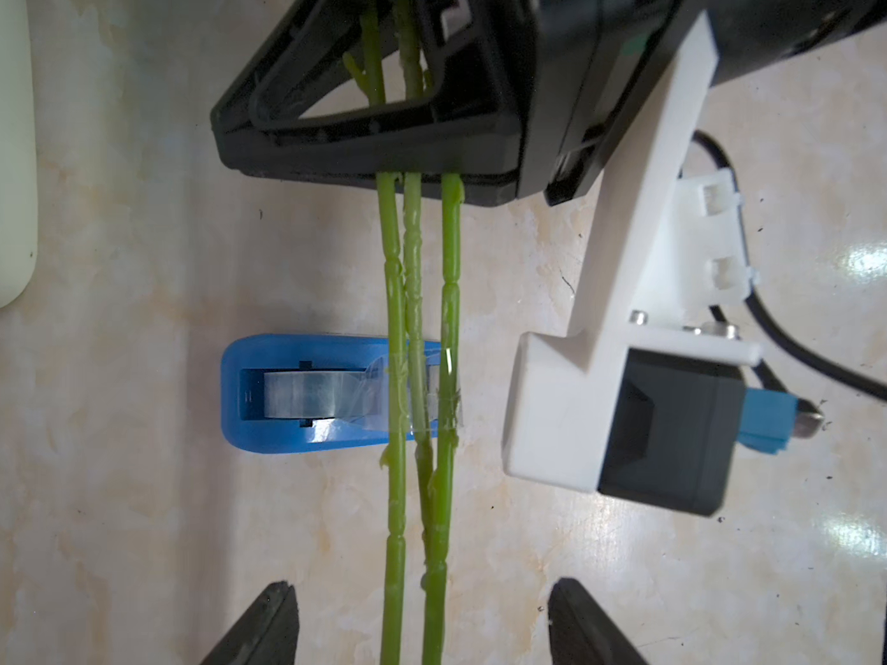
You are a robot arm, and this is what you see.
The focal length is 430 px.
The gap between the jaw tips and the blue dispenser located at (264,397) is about 13 centimetres.
